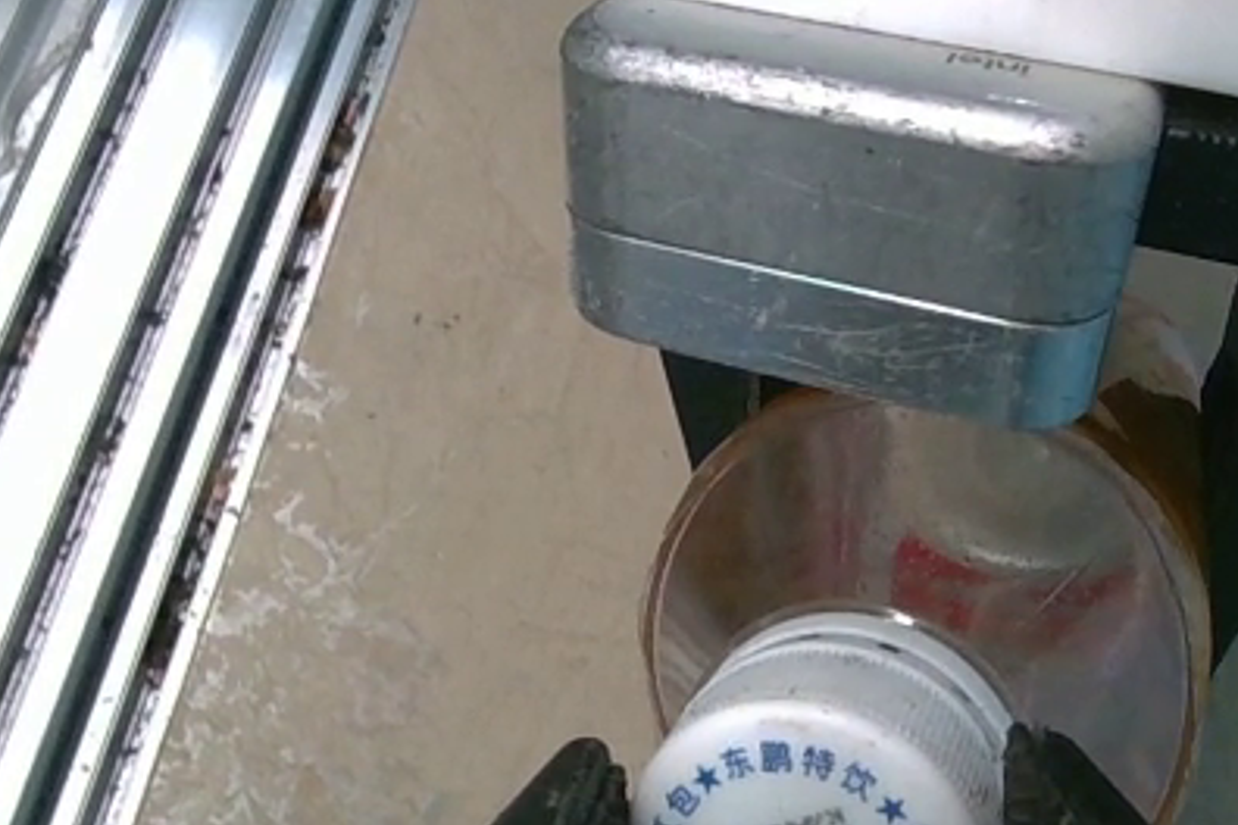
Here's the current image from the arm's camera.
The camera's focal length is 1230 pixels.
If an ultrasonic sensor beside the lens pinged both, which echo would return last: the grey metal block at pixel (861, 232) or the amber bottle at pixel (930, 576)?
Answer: the amber bottle
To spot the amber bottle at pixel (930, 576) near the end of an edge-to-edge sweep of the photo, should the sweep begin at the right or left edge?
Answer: left
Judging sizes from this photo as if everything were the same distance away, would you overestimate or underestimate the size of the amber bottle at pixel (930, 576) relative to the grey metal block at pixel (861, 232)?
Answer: underestimate
